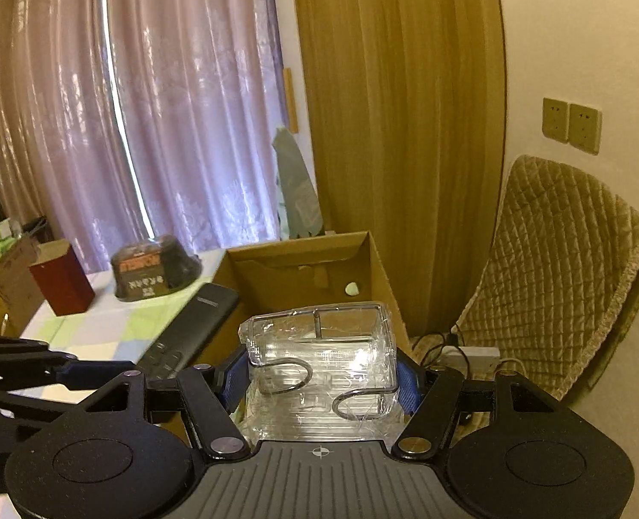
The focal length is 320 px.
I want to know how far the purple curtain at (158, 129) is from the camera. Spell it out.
One thousand two hundred ninety-one millimetres
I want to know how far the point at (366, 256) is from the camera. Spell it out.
Four hundred fifty-seven millimetres
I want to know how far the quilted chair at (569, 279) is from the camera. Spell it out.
Four hundred seventy millimetres
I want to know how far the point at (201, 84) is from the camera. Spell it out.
One thousand two hundred twenty-two millimetres
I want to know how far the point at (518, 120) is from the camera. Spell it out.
Six hundred seventeen millimetres
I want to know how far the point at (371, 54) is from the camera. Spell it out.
Five hundred sixty-two millimetres
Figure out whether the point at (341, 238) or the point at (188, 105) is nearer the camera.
The point at (341, 238)
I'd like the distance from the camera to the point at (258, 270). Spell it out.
Four hundred sixty-seven millimetres
